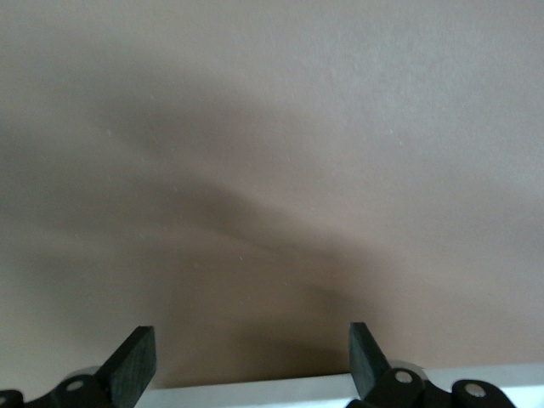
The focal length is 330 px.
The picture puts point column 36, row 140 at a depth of 246 millimeters.
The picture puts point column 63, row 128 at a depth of 243 millimeters.
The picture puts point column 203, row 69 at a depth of 226 millimeters.
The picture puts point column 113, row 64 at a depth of 226 millimeters.
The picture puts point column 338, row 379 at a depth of 315 millimeters.
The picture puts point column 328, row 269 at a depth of 279 millimeters.
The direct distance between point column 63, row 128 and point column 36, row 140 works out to 25 millimeters.
